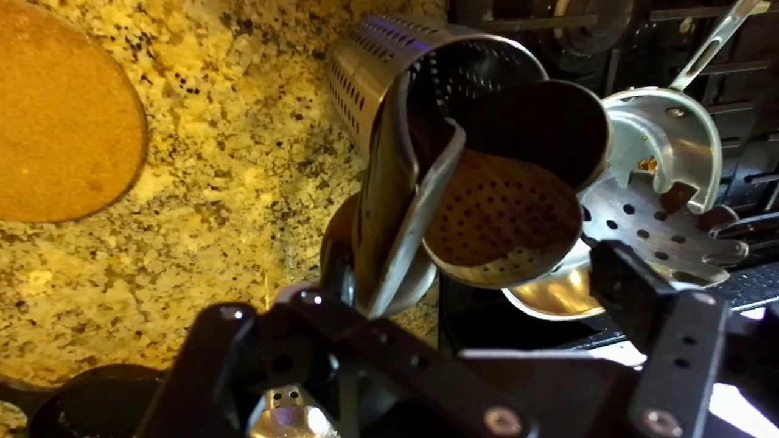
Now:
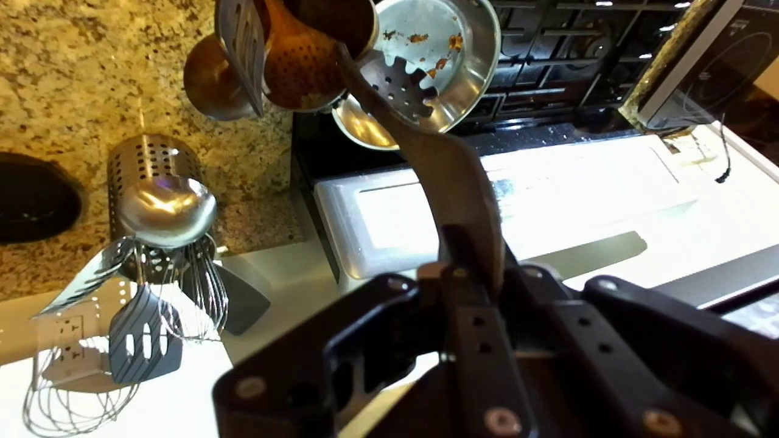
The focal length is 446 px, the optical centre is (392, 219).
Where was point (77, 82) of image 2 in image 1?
[197, 275]
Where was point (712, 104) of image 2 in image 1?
out of view
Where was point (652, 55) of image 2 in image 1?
out of view
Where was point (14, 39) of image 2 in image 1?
[135, 236]
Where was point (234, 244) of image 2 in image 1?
out of view
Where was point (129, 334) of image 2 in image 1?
out of view
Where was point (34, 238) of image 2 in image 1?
out of view
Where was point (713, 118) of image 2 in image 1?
out of view
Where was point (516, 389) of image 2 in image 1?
on the gripper
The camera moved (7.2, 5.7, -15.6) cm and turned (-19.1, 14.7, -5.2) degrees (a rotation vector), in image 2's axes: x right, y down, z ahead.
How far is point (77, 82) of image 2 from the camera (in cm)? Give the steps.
In image 1: (197, 275)
Lens distortion: small
Corrected for the turn = (197, 275) rotated by (19.1, -14.7, 5.2) degrees = (34, 93)
Parallax in x = 34 − 77 = -43 px
Pixels from centre = 34 − 392 = -358 px
Depth = (focal length × move right − pixels from centre × move ahead) / parallax = (446 × 7.2 − (-358) × (-15.6)) / (-43) = (3211.2 − 5584.8) / (-43) = -2373.6 / (-43) = 55.2 cm
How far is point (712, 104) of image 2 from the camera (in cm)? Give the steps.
In image 1: out of view, so can't triangulate
Depth ≈ 110.4 cm
